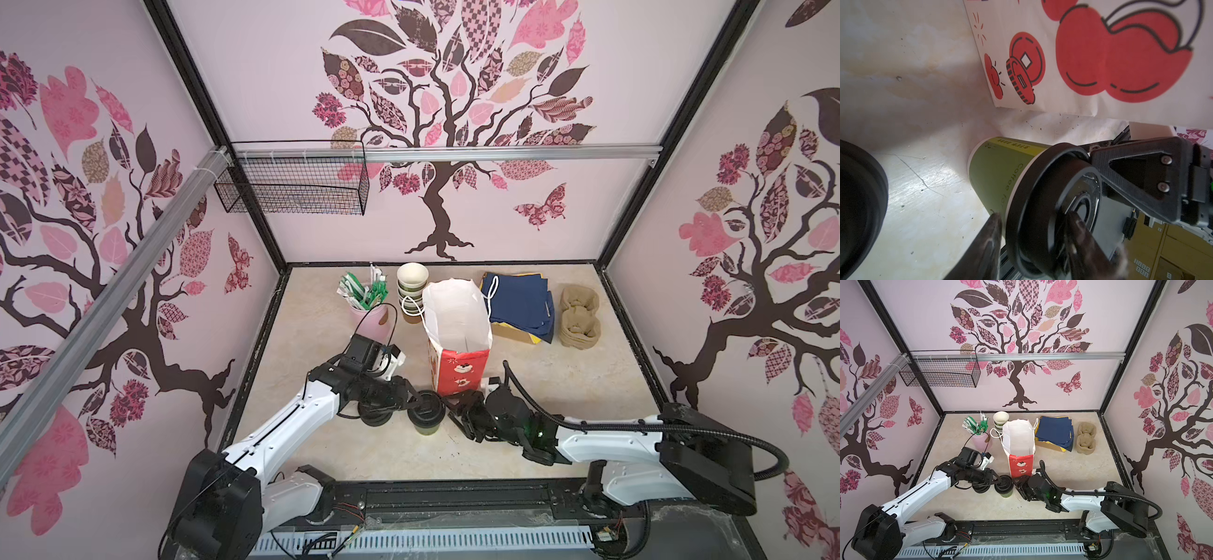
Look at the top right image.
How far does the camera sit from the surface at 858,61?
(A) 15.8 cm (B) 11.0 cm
(B) 11.0 cm
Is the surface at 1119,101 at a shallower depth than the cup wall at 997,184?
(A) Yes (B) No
(A) Yes
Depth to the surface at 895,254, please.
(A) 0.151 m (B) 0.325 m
(A) 0.151 m
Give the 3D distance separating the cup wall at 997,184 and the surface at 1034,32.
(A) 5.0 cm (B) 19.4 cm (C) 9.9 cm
(C) 9.9 cm
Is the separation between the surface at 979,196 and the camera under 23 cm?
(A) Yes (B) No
(A) Yes
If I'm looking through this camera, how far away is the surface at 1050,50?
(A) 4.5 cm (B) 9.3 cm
(B) 9.3 cm
